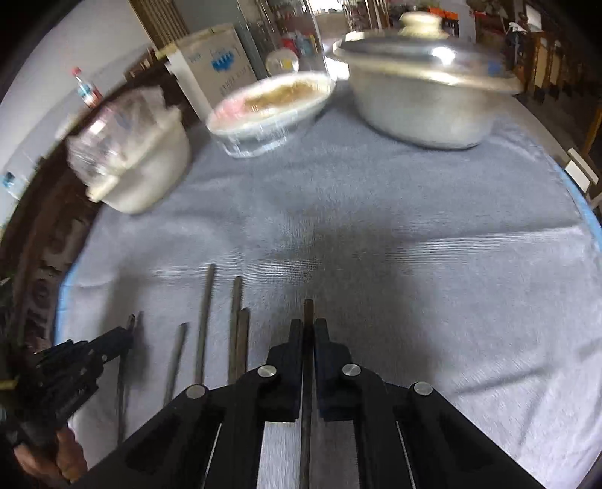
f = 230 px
**What distance is the spot at pixel column 326, row 327 from the camera at?**
0.106 metres.

**Please report how much more distance separates the camera from the spot at pixel column 227, row 110 than from the spot at pixel column 352, row 225.**
0.118 metres.

**how far behind the spot at pixel column 247, row 408, depth-wise, is the spot at pixel column 146, row 137?**
0.128 metres.

**Compute the depth of the spot at pixel column 162, row 230 in camera coordinates.**
0.218 metres.

**How far back from the lens is the spot at pixel column 117, row 259?**
0.226 metres.

